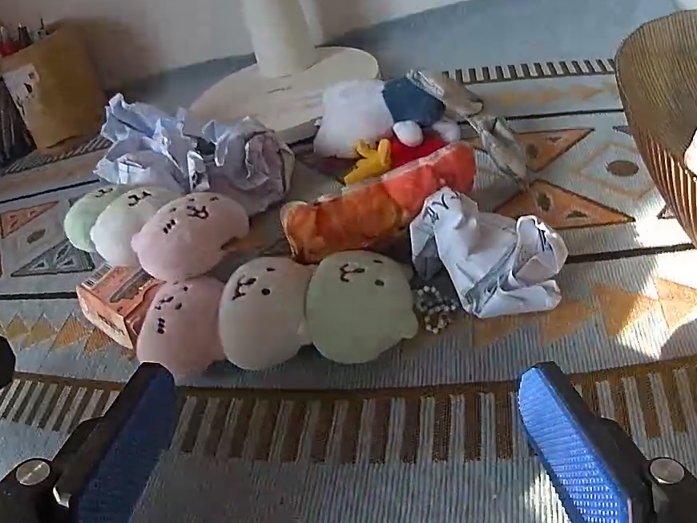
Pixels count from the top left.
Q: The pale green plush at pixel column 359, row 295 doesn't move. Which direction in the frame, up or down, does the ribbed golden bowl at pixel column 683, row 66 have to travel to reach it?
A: down
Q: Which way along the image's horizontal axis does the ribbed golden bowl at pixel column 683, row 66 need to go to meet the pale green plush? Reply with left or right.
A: left
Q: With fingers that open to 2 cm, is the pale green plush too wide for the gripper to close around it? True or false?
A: True
